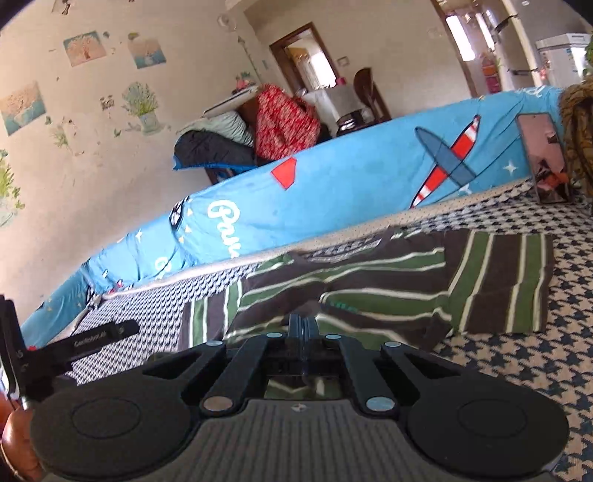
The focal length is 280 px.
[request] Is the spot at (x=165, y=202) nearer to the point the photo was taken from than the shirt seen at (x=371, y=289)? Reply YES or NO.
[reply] NO
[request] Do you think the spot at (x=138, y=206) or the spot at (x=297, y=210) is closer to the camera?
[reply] spot at (x=297, y=210)
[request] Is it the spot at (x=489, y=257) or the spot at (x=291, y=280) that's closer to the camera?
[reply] spot at (x=489, y=257)
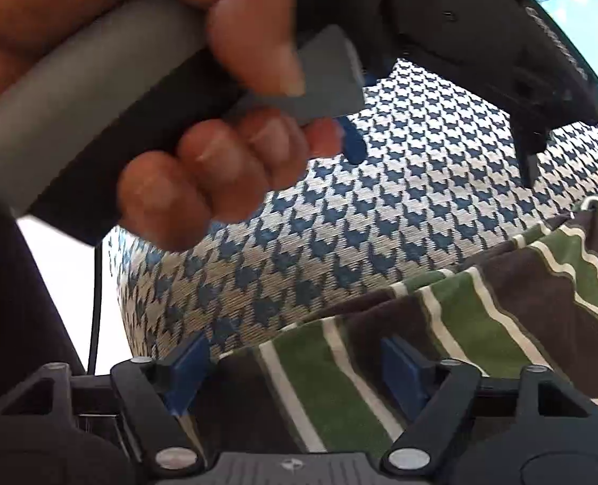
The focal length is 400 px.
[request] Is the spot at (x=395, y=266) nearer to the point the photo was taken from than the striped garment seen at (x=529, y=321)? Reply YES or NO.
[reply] NO
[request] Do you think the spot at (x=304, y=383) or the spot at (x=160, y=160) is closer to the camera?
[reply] spot at (x=160, y=160)
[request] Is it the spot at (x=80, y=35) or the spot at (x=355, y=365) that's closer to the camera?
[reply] spot at (x=80, y=35)
